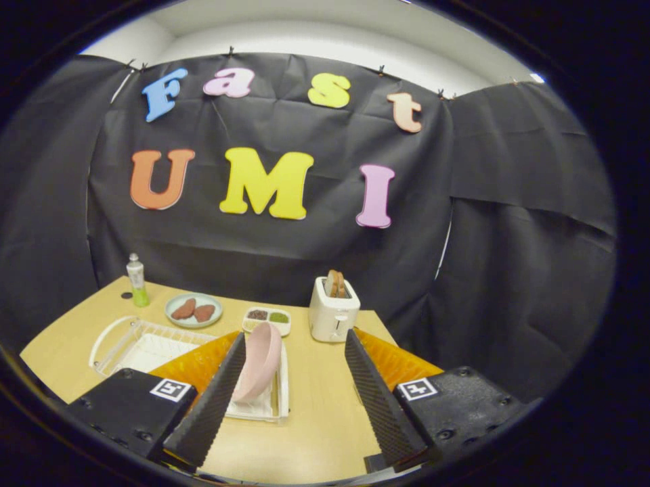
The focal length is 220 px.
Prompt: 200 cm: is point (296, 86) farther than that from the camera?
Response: No

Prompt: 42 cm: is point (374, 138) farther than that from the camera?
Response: Yes

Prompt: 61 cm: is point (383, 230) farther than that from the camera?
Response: Yes

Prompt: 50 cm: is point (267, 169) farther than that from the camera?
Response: Yes

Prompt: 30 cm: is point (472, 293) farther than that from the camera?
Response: Yes

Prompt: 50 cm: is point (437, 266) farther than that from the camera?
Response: Yes

